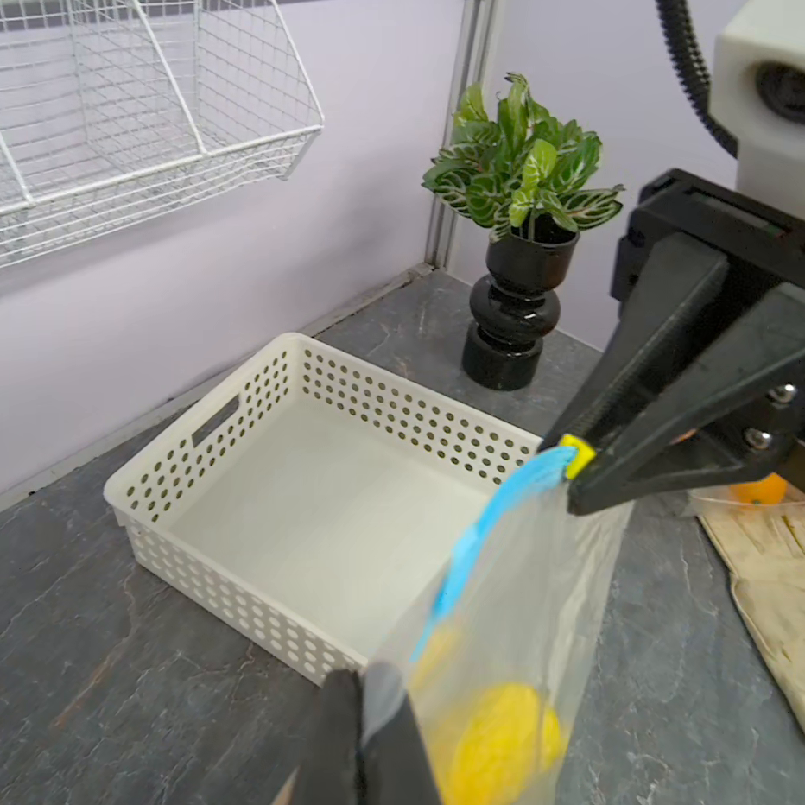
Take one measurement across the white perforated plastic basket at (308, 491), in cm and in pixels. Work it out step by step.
Real size ≈ 26.5 cm
Edge pixels: (212, 611), (390, 372)
Apparent size = √((390 - 212)² + (611 - 372)²) = 298 px
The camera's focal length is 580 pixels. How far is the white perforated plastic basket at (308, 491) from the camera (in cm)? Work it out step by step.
Depth = focal length · real size / apparent size = 580 · 26.5 / 298 = 51.6 cm
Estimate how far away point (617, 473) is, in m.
0.152
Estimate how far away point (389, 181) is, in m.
0.811
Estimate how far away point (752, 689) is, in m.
0.449
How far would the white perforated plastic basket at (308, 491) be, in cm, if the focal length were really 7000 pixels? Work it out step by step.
Depth = focal length · real size / apparent size = 7000 · 26.5 / 298 = 622.5 cm
